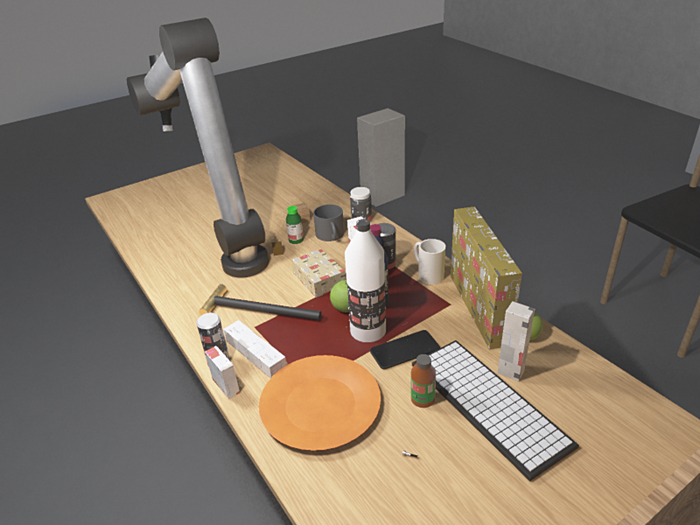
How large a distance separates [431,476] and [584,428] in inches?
13.02

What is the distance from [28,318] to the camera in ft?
8.51

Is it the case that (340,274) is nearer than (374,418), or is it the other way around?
(374,418)

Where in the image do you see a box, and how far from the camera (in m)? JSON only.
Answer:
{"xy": [515, 340], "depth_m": 1.180}

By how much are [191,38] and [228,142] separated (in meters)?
0.27

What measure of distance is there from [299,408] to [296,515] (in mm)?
242

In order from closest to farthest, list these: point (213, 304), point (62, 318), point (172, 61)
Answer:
point (172, 61) → point (213, 304) → point (62, 318)

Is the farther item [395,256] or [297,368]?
[395,256]

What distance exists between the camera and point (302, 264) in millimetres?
1560

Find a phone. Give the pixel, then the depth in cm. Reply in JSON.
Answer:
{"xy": [403, 349], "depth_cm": 132.5}

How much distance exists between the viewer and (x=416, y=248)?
1570mm

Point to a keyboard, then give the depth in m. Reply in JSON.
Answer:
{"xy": [499, 411], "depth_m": 1.153}

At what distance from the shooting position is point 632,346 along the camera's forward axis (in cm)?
224.0

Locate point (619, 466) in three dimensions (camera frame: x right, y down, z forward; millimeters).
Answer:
(503, 381, 1052)

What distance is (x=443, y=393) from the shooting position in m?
1.21

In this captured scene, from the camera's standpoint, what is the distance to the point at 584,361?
127.3cm

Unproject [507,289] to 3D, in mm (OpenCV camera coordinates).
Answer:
(342, 58, 1223)

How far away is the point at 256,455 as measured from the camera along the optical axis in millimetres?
1116

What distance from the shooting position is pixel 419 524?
0.98 m

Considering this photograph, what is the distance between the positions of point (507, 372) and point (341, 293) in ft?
1.44
